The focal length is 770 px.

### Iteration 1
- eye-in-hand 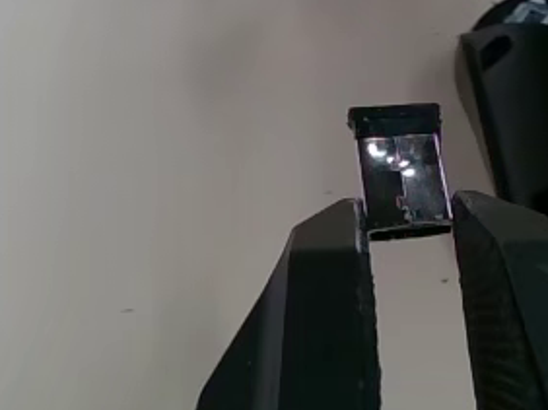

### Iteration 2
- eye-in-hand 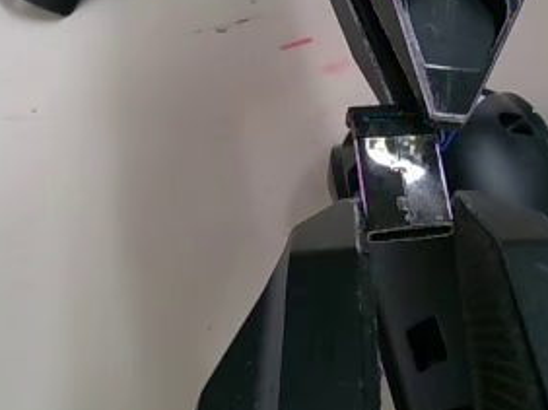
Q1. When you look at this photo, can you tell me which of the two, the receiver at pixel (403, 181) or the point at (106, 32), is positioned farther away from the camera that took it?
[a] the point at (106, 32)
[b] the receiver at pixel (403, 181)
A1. [a] the point at (106, 32)

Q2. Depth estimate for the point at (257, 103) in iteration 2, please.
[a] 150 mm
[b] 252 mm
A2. [b] 252 mm

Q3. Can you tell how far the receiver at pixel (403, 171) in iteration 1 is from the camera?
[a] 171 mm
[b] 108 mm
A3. [b] 108 mm

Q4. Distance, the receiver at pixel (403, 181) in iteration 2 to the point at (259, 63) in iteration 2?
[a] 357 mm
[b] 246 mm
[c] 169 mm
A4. [c] 169 mm

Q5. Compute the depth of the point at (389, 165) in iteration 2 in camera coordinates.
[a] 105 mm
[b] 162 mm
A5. [a] 105 mm

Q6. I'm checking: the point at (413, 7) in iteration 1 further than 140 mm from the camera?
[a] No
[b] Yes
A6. [b] Yes

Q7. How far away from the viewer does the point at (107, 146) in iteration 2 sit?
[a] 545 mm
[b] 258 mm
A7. [b] 258 mm

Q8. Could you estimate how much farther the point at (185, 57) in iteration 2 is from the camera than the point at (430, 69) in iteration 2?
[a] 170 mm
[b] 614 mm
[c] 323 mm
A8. [a] 170 mm

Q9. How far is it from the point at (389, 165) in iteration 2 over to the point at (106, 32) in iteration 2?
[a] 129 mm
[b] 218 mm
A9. [b] 218 mm

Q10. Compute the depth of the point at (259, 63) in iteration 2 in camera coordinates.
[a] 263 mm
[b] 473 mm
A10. [a] 263 mm

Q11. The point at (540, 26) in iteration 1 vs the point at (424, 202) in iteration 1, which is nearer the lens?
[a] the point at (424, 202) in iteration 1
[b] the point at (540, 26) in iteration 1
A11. [a] the point at (424, 202) in iteration 1

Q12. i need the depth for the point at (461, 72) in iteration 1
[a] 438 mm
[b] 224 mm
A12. [b] 224 mm

